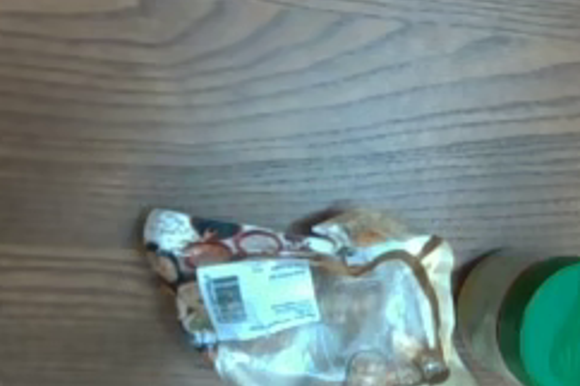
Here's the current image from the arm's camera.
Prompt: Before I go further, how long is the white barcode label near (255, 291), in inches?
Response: Based on the photo, the length of the white barcode label near (255, 291) is estimated at 1.9 in.

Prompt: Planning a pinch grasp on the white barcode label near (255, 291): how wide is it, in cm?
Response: The white barcode label near (255, 291) has a width of 3.4 cm.

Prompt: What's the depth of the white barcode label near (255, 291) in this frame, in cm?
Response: The white barcode label near (255, 291) appears at a camera distance of 34.6 cm.

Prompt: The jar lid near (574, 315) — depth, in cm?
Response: Along the camera's viewing axis, the jar lid near (574, 315) is 34.1 cm out.

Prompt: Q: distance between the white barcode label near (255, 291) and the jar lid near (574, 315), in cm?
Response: The straight-line distance between the white barcode label near (255, 291) and the jar lid near (574, 315) is 14.1 cm.

